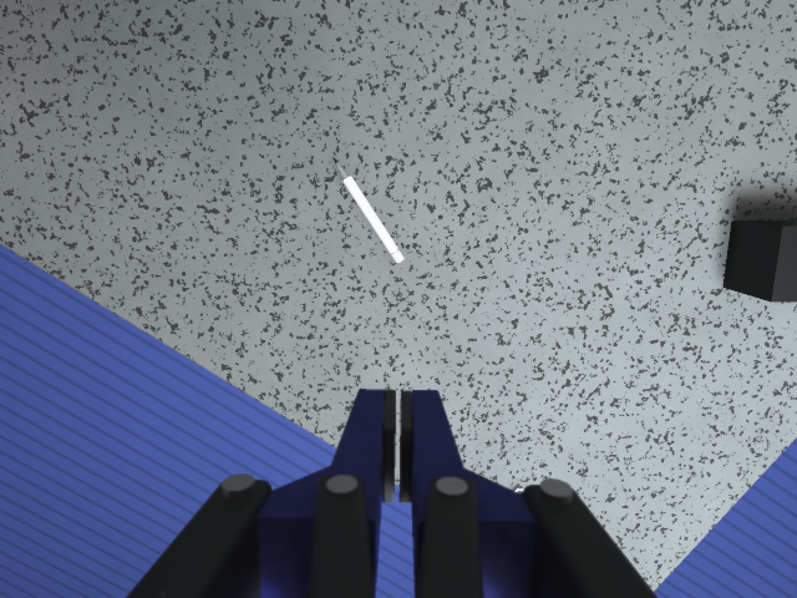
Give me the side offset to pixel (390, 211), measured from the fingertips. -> Left: 8 mm
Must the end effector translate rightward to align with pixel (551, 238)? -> Yes
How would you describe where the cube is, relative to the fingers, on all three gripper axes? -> Right: 252 mm, then up: 5 mm, then forward: 240 mm
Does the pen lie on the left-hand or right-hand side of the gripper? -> Left
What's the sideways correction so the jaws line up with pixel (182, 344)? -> Left: 173 mm
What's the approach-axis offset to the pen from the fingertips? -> 266 mm
